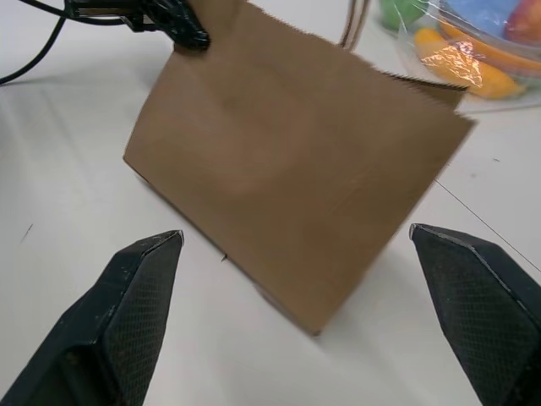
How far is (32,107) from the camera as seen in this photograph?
0.33m

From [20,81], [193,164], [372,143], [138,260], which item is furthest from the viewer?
[20,81]

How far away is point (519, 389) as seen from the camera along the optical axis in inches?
2.42

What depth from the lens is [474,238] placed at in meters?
0.08

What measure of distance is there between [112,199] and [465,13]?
18.74 inches

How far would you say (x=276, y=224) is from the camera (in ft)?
0.69

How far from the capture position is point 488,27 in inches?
16.42

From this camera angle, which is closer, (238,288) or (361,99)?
(361,99)

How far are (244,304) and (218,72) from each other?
0.539ft

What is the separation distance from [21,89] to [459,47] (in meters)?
0.51

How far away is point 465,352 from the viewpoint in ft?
0.25

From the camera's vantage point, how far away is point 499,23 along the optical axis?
0.42m

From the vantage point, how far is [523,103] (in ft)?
1.41

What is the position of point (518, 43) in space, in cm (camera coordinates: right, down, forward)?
(31.9, -20.1, 41.6)

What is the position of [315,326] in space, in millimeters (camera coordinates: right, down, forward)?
(30, 75, 203)

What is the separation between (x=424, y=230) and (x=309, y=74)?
124mm

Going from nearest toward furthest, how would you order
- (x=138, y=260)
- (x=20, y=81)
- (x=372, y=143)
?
(x=138, y=260), (x=372, y=143), (x=20, y=81)

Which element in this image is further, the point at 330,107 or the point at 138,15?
the point at 138,15

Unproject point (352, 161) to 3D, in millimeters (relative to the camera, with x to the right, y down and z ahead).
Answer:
(46, -22, 177)

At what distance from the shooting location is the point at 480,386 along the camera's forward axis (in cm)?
7.1

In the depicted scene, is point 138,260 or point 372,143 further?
point 372,143

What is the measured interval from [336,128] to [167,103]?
0.458 ft

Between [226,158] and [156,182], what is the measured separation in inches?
2.85
